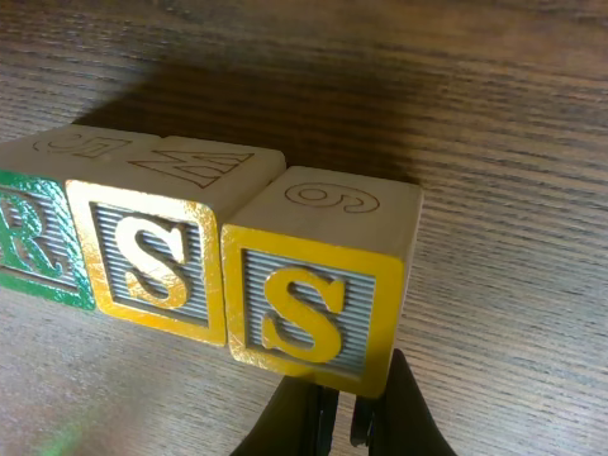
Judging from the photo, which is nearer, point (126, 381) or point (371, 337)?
point (371, 337)

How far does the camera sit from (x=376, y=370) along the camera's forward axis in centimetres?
6.9

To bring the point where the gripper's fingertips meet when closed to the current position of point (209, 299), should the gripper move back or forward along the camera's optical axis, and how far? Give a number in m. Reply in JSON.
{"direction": "back", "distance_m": 0.019}

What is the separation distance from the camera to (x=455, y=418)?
0.109m

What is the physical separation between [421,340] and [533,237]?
0.037 meters

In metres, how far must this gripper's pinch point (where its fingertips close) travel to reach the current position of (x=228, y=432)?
0.072

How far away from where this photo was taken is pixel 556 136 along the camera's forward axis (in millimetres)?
72

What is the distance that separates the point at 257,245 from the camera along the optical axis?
0.066 meters

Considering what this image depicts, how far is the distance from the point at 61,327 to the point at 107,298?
0.086m

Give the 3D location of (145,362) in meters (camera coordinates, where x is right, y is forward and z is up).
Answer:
(-0.055, 0.145, -0.047)

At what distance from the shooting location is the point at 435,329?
99 mm

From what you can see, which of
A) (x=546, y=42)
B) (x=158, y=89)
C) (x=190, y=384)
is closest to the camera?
(x=546, y=42)

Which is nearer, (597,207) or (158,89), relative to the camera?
(597,207)

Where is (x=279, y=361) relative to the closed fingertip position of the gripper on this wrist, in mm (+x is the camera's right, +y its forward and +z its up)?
(-8, -19, 10)

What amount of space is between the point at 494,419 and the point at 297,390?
63 millimetres

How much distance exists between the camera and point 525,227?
0.081 meters

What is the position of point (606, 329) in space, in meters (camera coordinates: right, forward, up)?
(0.064, 0.084, -0.022)

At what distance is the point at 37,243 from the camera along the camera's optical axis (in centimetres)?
8.5

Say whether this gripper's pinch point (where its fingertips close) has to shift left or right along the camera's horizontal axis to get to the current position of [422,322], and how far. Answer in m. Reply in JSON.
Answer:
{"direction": "right", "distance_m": 0.025}

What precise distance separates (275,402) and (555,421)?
0.246ft

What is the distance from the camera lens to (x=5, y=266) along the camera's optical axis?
92 mm

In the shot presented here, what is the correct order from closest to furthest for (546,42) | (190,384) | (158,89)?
(546,42)
(158,89)
(190,384)

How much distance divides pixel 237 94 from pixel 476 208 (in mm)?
56

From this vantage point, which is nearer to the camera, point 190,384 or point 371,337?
point 371,337

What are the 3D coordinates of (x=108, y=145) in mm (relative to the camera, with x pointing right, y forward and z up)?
(-43, 91, 18)

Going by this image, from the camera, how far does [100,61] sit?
0.320 ft
